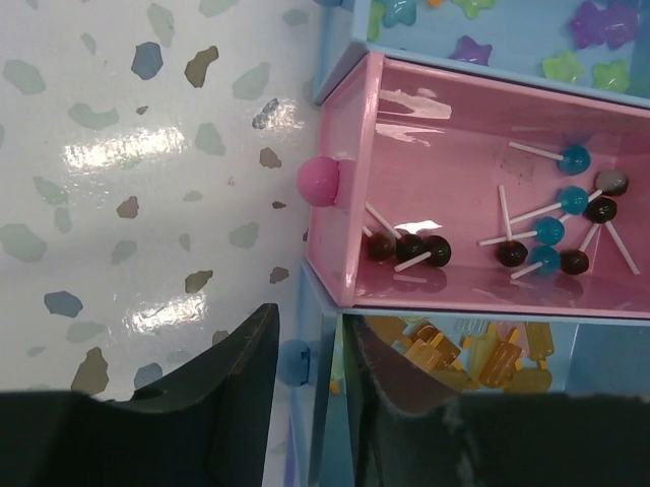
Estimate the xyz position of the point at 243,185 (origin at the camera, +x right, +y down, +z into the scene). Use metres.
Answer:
(-0.041, -0.028, 0.183)

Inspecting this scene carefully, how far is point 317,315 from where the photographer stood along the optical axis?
127mm

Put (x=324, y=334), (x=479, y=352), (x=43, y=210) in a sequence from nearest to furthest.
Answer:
(x=324, y=334) < (x=43, y=210) < (x=479, y=352)

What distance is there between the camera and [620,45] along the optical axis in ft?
0.660

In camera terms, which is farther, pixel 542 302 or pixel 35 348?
pixel 35 348

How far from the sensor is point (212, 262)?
18.7cm

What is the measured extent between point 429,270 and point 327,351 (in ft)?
0.353

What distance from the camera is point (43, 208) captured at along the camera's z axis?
16.9 cm

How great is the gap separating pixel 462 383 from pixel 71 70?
9.31 inches

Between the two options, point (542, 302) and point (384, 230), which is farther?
point (384, 230)

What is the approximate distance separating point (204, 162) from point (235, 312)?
0.072 m

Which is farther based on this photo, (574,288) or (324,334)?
(574,288)

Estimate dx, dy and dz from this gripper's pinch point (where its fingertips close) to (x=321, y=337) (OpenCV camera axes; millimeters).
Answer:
(5, 1, -38)

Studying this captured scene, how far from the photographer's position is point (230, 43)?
0.172 metres

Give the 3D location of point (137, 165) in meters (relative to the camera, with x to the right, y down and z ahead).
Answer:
(-0.085, -0.036, 0.173)

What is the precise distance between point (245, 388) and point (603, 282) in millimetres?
203

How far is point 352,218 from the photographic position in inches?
4.67

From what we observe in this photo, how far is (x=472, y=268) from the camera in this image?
20.5cm

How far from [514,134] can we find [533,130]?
0.014 m

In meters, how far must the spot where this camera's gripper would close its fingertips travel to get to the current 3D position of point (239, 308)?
0.058

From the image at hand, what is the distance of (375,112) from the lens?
0.114 metres

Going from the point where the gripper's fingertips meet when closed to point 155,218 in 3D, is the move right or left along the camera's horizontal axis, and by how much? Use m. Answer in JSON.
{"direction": "left", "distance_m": 0.071}

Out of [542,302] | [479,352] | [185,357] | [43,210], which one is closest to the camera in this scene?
[542,302]

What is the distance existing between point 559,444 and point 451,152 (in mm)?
179

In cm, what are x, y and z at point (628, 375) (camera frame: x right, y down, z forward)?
(15.0, 6.6, 19.8)

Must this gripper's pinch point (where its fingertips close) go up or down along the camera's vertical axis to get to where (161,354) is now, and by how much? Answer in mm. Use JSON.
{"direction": "down", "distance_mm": 28}

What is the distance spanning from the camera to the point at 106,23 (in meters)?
0.162
